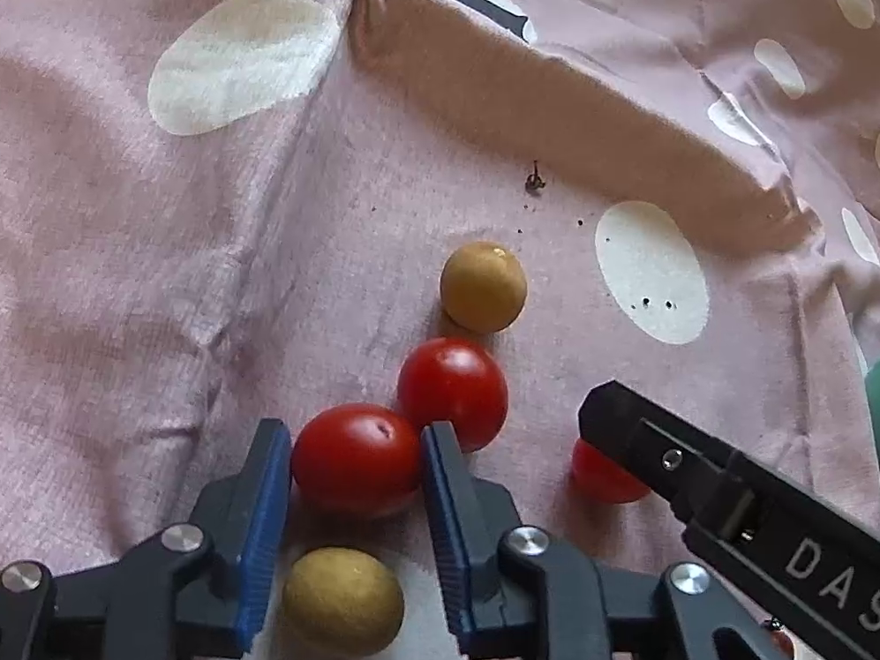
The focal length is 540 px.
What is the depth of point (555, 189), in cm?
21.1
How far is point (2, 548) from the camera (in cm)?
7.7
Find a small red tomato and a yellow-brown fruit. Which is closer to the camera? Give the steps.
Small red tomato: at (451, 379), depth ~ 13.0 cm
Yellow-brown fruit: at (343, 603), depth ~ 9.9 cm
Depths: 9.9 < 13.0
Answer: yellow-brown fruit
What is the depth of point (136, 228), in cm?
13.5
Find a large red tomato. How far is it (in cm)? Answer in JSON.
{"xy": [598, 479], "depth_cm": 13.7}
